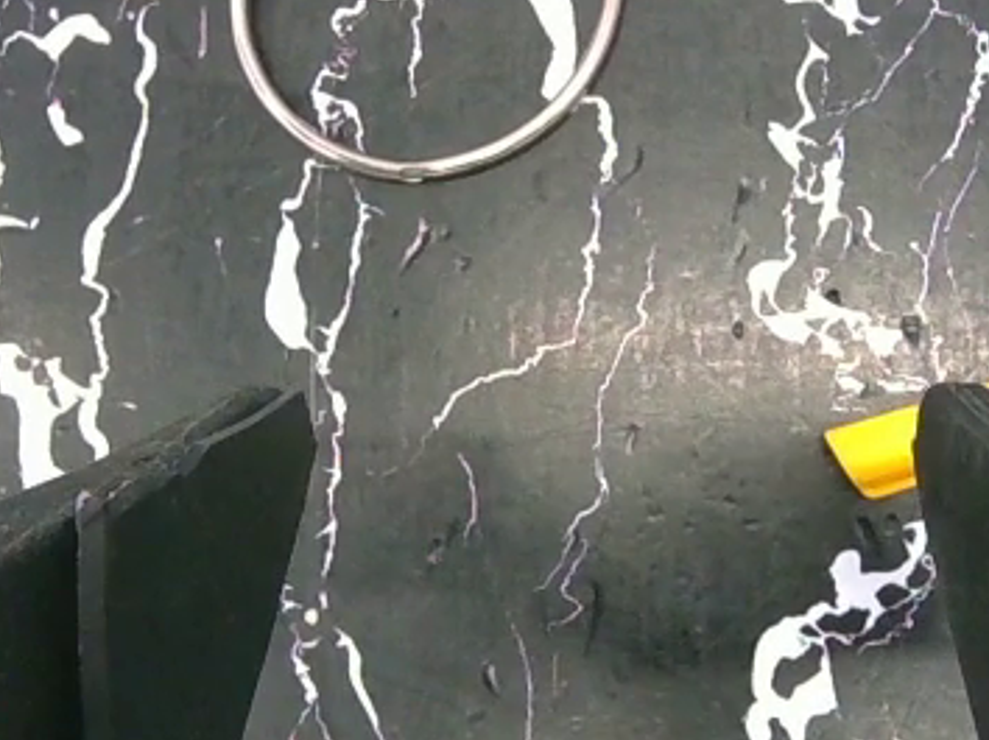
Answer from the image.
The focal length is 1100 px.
**Does dragging the orange cap at pixel [881, 450] rightward take it away from the middle of the image?**
yes

**To close the horizontal gap between the orange cap at pixel [881, 450] and the gripper by moving only the orange cap at pixel [881, 450], should it be shifted right or left?**
left

